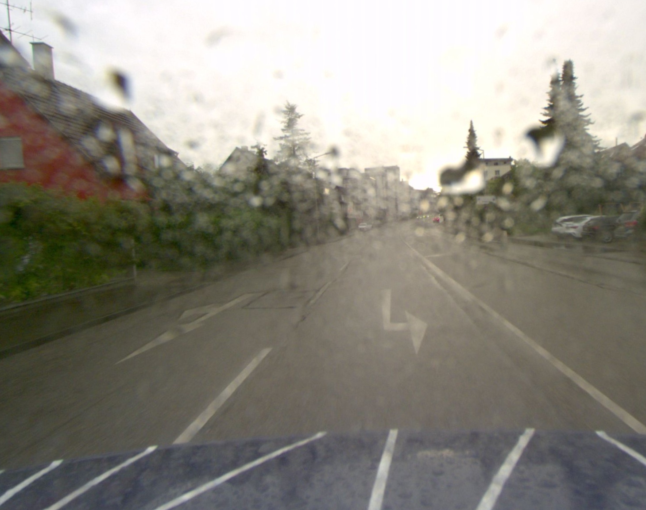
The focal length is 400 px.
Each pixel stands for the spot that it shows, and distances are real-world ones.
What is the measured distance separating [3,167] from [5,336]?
549 inches

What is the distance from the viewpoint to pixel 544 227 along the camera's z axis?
3311 cm

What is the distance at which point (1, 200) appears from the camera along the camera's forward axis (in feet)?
26.7

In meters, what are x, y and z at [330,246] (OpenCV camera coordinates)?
(1.00, -0.76, 32.29)

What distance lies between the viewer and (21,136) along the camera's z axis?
1867 cm

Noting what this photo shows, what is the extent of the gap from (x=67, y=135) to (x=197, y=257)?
8.09 m

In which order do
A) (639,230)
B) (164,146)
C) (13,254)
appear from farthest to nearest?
(164,146)
(639,230)
(13,254)

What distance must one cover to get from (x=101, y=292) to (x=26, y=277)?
1864 millimetres

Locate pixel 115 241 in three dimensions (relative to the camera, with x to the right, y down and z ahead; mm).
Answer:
(-4862, -375, 10970)

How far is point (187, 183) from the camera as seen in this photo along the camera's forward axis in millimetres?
17044

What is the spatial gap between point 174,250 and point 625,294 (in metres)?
14.7

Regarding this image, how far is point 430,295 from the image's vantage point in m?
9.07

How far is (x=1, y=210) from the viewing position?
820 centimetres

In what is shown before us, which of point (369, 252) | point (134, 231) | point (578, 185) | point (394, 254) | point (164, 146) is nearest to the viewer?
point (134, 231)

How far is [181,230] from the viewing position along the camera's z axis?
16.2 metres

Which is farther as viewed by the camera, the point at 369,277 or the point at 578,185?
the point at 578,185

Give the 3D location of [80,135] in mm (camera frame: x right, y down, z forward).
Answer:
(-10279, -5354, 19706)

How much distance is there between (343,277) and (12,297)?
310 inches

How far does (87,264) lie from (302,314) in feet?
17.7

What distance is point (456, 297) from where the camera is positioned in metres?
8.75

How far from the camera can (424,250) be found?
23582 millimetres

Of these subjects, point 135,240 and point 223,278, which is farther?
point 223,278

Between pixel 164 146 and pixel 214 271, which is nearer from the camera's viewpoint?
pixel 214 271
